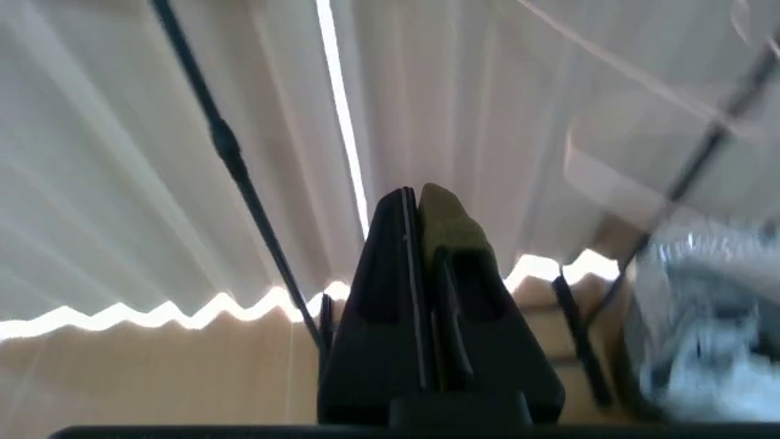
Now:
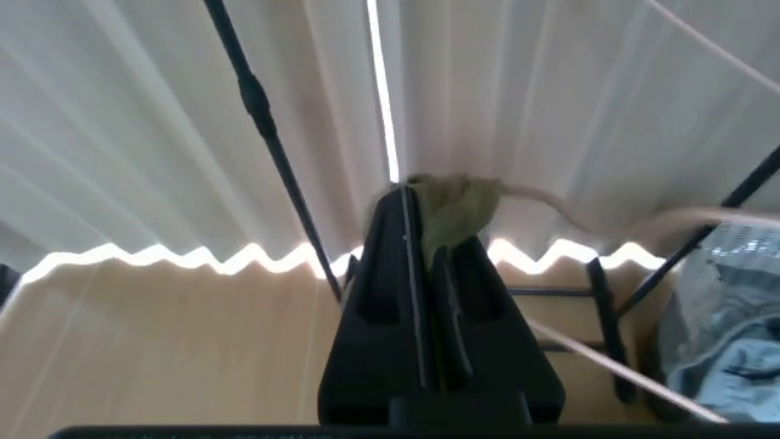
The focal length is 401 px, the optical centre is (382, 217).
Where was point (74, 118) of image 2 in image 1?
[30, 179]
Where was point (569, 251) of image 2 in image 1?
[534, 268]
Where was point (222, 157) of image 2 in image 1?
[189, 207]
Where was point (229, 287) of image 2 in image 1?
[198, 342]
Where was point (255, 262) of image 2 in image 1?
[225, 312]
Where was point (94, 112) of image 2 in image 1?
[52, 171]
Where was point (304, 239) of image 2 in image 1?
[275, 282]
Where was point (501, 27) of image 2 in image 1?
[450, 67]
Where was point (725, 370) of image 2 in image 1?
[687, 360]
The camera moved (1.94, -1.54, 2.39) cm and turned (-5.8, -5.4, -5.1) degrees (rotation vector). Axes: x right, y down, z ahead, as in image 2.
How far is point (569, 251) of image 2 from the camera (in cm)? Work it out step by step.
Same point in image 1: (534, 268)
Lens distortion: small
With the camera's turn undone = (534, 268) rotated by (5.8, 5.4, 5.1) degrees = (574, 244)
Shift in y = 244 − 251 = -7 px, too small to triangulate
Depth by eye ≈ 119.7 cm
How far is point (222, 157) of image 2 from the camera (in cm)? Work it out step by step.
Same point in image 1: (189, 207)
Lens distortion: small
With the camera's turn undone = (189, 207) rotated by (5.8, 5.4, 5.1) degrees = (235, 152)
Shift in x = 235 − 222 = 13 px
Pixels from centre = 235 − 382 = -147 px
Depth = (focal length × move right − pixels from centre × move ahead) / shift = (401 × 1.94 − (-147) × 2.39) / 13 = (777.94 − (-351.33)) / 13 = 1129.27 / 13 = 86.9 cm
